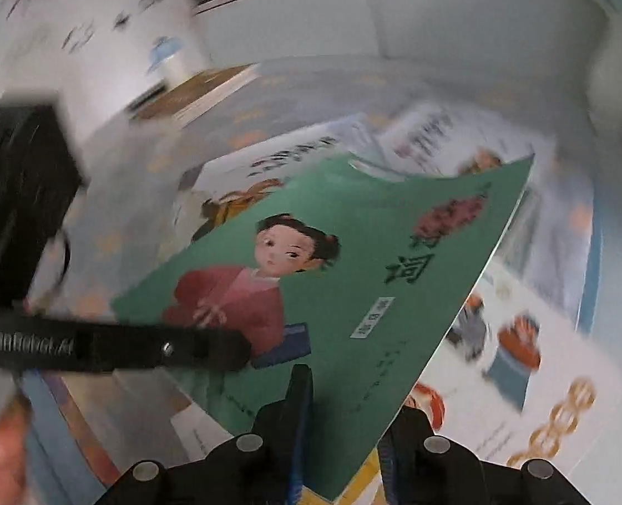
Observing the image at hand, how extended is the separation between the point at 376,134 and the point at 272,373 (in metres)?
0.281

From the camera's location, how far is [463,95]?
382 mm

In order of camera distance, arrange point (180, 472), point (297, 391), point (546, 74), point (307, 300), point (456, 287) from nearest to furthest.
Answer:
point (180, 472)
point (297, 391)
point (456, 287)
point (307, 300)
point (546, 74)

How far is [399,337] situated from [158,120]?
567mm

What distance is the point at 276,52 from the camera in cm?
65.7

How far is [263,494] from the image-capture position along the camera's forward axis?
0.060 metres

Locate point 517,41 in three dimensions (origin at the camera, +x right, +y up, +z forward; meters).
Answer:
(0.286, 0.317, 0.358)

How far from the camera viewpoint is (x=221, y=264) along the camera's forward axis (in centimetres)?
19.4

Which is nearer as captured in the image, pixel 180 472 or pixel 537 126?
pixel 180 472

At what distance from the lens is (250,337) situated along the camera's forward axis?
0.150 meters

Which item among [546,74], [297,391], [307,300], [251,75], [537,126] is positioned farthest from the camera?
[251,75]

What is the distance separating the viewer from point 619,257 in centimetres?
19.2

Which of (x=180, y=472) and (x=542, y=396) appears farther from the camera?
(x=542, y=396)

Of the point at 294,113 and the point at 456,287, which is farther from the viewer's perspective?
the point at 294,113

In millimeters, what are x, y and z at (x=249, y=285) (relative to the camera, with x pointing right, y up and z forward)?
(-32, -17, 177)

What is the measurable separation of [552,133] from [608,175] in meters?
0.080

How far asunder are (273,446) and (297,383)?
2.8cm

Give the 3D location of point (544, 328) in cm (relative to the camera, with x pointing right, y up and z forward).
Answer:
(14.4, -4.5, 17.2)

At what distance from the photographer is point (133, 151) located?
53.1 centimetres

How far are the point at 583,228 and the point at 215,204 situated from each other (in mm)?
335

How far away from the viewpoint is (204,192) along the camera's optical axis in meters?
0.355

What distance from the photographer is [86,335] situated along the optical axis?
109mm

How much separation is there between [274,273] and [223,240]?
5.1cm
